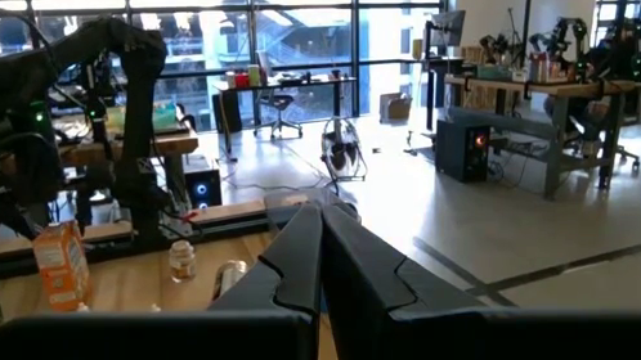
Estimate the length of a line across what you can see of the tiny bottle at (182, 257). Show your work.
Real size ≈ 6.7 cm
Opposite edges: (180, 240), (185, 280)
Apparent size = √((185 − 180)² + (280 − 240)²) = 40 px
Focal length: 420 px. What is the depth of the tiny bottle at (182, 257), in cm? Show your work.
Depth = focal length × real size ÷ apparent size = 420 × 6.7 ÷ 40 = 70.3 cm
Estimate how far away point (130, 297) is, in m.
0.66
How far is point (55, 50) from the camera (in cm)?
60.2
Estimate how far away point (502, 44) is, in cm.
341.9
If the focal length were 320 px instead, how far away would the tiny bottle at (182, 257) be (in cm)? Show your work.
Depth = focal length × real size ÷ apparent size = 320 × 6.7 ÷ 40 = 53.6 cm
